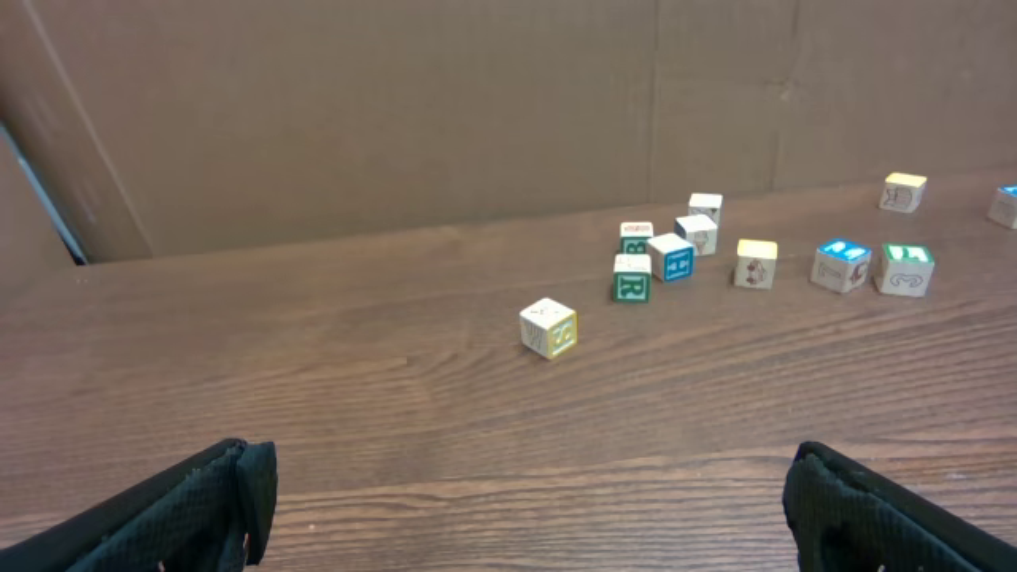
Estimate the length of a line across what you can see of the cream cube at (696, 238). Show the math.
Real span ≈ 3.8 cm
Edge pixels: (696, 215), (696, 255)
Span in pixels = 255 - 215 = 40 px
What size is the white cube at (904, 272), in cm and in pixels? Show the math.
Real span ≈ 3.9 cm
Edge pixels: (903, 293), (907, 244)
Span in pixels = √((907 - 903)² + (293 - 244)²) = 49 px
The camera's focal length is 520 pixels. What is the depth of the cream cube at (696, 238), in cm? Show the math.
Distance = focal length · real span / span in pixels = 520 · 3.8 / 40 = 49.4 cm
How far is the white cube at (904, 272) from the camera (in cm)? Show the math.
Distance = focal length · real span / span in pixels = 520 · 3.9 / 49 = 41.4 cm
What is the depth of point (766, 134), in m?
0.584
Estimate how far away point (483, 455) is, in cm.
31.5
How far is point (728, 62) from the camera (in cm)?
54.6
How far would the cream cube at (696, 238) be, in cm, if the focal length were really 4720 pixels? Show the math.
Distance = focal length · real span / span in pixels = 4720 · 3.8 / 40 = 448.4 cm
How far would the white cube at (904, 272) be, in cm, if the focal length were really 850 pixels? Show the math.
Distance = focal length · real span / span in pixels = 850 · 3.9 / 49 = 67.7 cm
